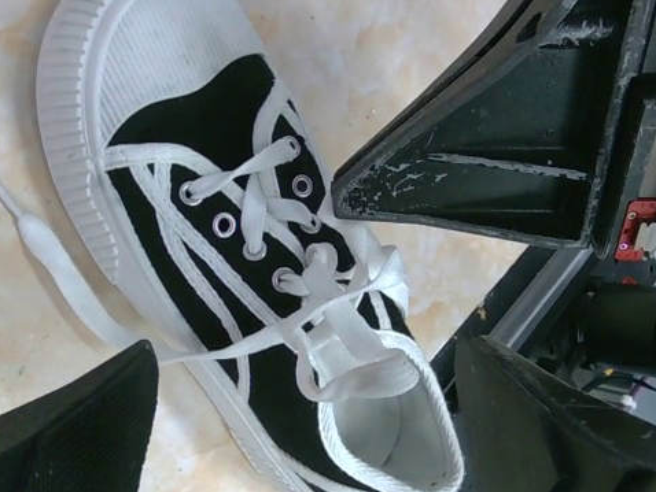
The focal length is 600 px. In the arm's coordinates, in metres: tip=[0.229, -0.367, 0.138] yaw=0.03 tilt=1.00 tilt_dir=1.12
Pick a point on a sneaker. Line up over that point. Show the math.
Sneaker: pixel (266, 281)
Going straight down, the gripper lands at: (181, 321)
Gap right in the image ~ 0.022 m
Gap up in the image ~ 0.015 m
Image right, in the arm's axes = (cos(yaw), sin(yaw)) = (cos(0.03), sin(0.03)) = (1.000, 0.030)
Image up, in the arm's axes = (-sin(yaw), cos(yaw)) = (-0.030, 1.000)
Move = gap right * image right + gap up * image up = 0.022 * (1.000, 0.030) + 0.015 * (-0.030, 1.000) = (0.022, 0.016) m
Target = tip + move = (0.229, -0.367) + (0.022, 0.016) = (0.251, -0.351) m
Distance to move = sqrt(0.022**2 + 0.016**2) = 0.027 m
Lined up before moving (within 0.02 m)? 0.027 >= 0.02, so no
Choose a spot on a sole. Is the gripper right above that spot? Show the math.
Sole: pixel (96, 3)
Going straight down, the gripper lands at: (181, 321)
Gap right in the image ~ -0.031 m
Gap up in the image ~ 0.107 m
Image right, in the arm's axes = (cos(yaw), sin(yaw)) = (cos(0.03), sin(0.03)) = (1.000, 0.030)
Image up, in the arm's axes = (-sin(yaw), cos(yaw)) = (-0.030, 1.000)
Move = gap right * image right + gap up * image up = -0.031 * (1.000, 0.030) + 0.107 * (-0.030, 1.000) = (-0.034, 0.106) m
Target = tip + move = (0.229, -0.367) + (-0.034, 0.106) = (0.195, -0.261) m
Distance to move = sqrt((-0.034)**2 + 0.106**2) = 0.111 m
Lined up (within 0.02 m)? 0.111 >= 0.02, so no
